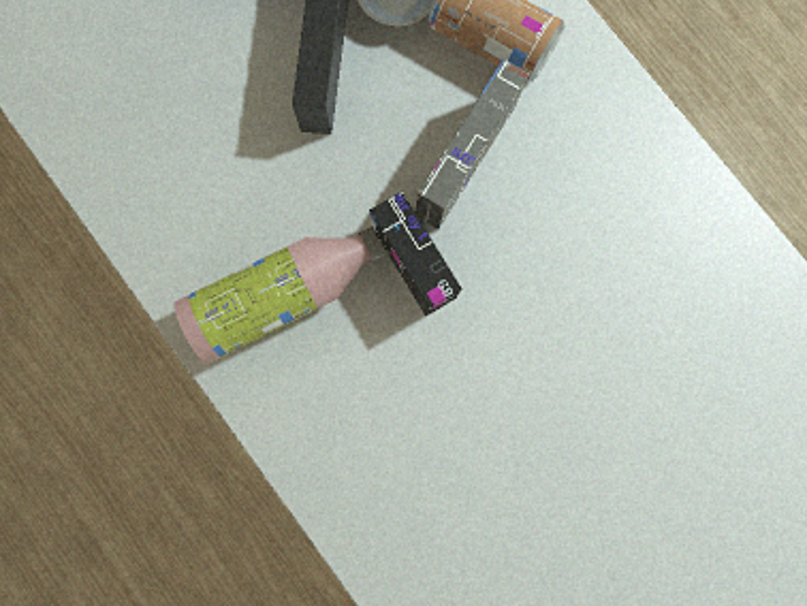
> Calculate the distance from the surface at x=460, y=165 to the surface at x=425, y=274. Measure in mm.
~103mm
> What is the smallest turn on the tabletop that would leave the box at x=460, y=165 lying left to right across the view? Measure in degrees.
~58 degrees
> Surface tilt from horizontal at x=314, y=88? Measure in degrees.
~1 degree
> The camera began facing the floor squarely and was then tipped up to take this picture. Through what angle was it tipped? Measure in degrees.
~8 degrees
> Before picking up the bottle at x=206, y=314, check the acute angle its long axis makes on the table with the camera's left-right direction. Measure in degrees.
~27 degrees
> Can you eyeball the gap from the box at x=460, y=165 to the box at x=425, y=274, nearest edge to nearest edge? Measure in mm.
~9mm
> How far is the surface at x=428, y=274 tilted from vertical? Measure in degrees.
~89 degrees
